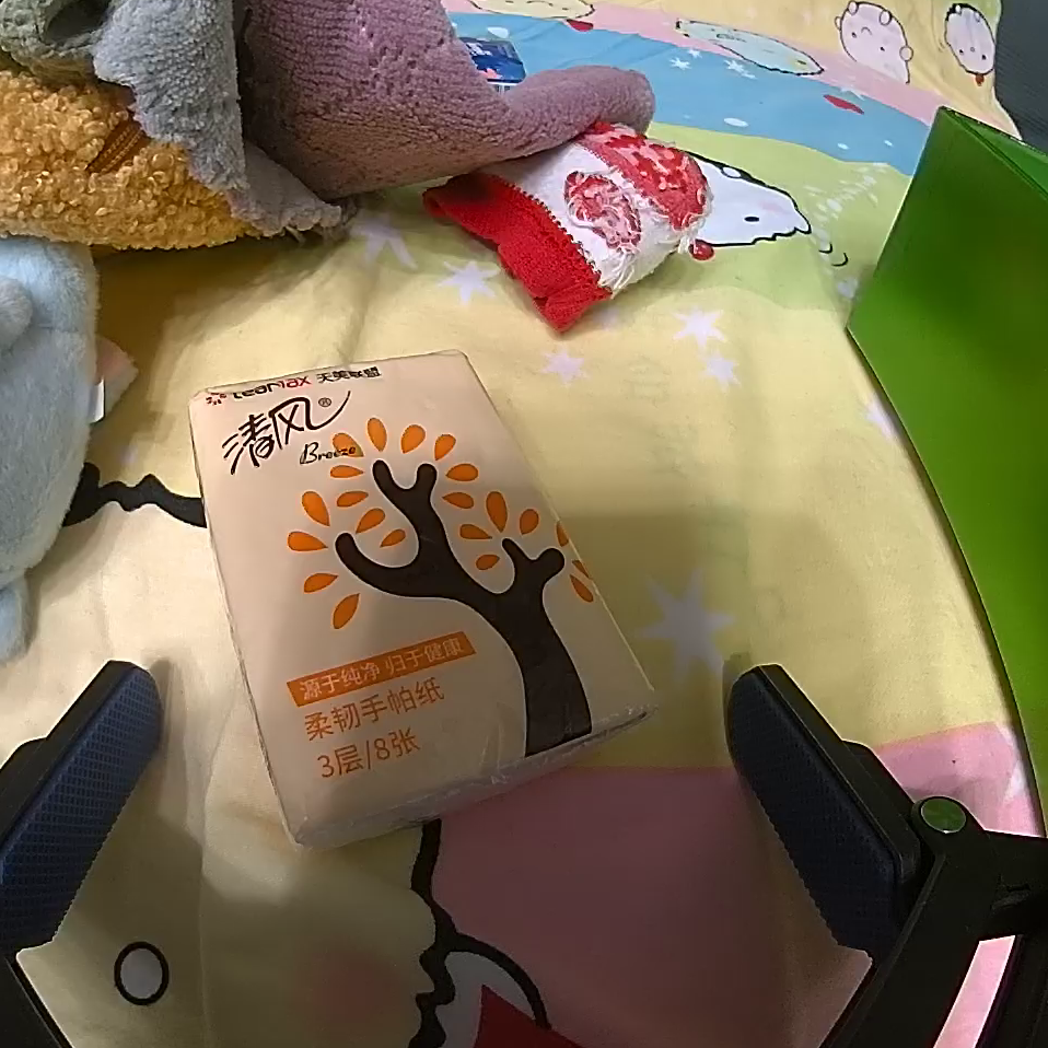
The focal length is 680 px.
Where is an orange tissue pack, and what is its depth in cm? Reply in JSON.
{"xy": [421, 593], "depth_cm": 8.8}
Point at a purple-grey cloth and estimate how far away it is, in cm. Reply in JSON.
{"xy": [323, 46], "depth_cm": 11.0}
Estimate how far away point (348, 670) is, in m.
0.08
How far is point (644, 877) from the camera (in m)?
0.09
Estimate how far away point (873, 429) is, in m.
0.15
